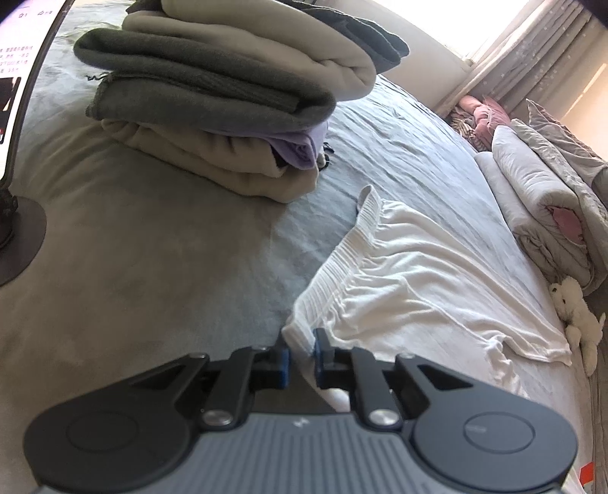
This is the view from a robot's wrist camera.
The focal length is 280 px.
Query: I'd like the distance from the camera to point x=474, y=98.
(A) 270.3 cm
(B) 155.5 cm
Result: (B)
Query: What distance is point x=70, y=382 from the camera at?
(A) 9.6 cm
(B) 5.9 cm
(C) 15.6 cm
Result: (A)
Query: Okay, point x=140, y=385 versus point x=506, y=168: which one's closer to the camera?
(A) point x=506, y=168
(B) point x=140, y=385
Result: (B)
